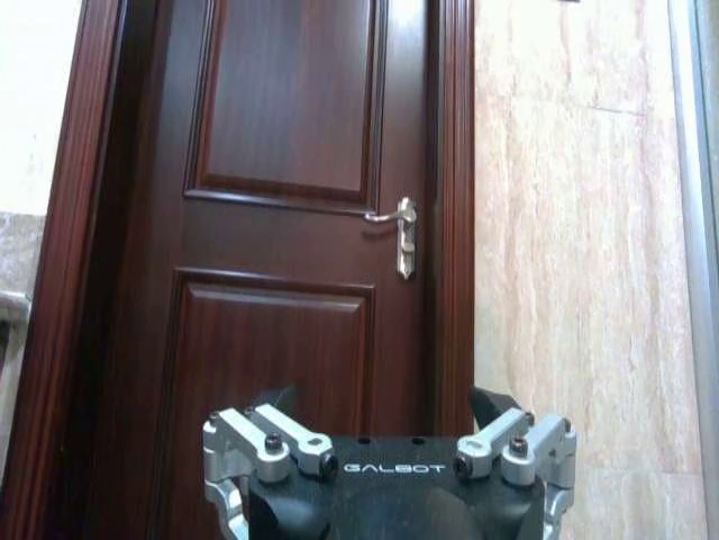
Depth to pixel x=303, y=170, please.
86.2 centimetres
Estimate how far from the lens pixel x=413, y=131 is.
90.2 centimetres
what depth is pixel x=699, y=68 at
84.9 centimetres
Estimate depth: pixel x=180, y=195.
82.6 centimetres
